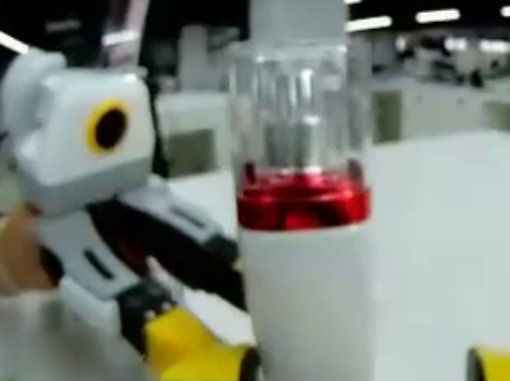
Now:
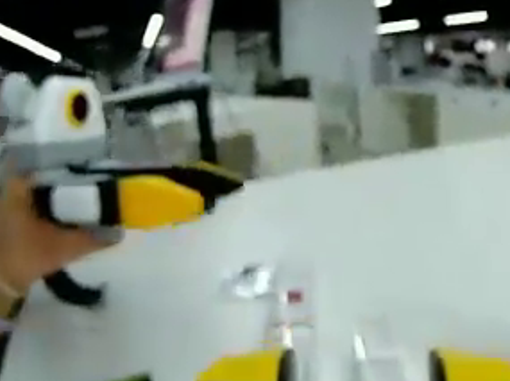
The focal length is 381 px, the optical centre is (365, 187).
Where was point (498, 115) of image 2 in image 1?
[464, 112]
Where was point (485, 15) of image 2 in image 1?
[457, 13]
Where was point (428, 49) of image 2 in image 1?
[399, 46]
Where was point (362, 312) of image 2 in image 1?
[236, 327]
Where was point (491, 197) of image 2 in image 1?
[424, 198]
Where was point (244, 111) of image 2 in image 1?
[203, 107]
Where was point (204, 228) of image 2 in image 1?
hidden
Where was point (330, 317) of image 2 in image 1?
hidden
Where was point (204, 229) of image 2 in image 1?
hidden
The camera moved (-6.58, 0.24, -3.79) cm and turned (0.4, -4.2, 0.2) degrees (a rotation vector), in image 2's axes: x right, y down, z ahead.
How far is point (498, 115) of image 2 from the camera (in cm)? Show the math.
In image 1: (464, 112)
Lens distortion: too large to triangulate
Depth by eye ≈ 273.7 cm
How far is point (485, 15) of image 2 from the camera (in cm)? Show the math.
In image 1: (457, 13)
Lens distortion: too large to triangulate
Depth by eye ≈ 476.7 cm
